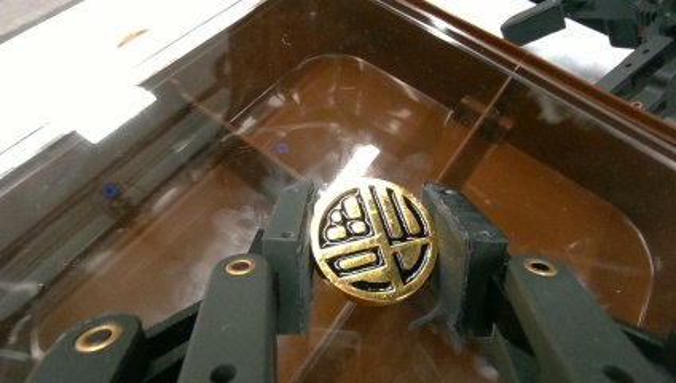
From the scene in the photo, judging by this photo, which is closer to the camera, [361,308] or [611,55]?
[361,308]

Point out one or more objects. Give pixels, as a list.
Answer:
- brown glass lid (198, 198)

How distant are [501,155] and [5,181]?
9.48 inches

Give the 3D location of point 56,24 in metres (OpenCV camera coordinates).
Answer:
(-0.223, -0.132, 0.272)

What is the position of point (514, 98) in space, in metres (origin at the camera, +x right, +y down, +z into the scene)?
(0.097, -0.052, 0.191)

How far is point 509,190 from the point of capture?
0.203 meters

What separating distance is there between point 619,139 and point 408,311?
0.442ft

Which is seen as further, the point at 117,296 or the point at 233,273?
the point at 117,296

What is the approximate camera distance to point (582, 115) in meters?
0.173

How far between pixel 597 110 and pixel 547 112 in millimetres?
22

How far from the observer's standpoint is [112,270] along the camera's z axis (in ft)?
0.563

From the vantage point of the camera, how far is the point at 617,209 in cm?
19.7

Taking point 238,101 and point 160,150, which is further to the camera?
point 238,101

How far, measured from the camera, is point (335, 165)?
0.207 m

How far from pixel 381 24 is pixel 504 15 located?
151 mm

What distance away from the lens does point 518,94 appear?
0.187 meters

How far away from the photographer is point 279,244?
2.97 inches

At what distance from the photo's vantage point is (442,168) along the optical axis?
21.1cm
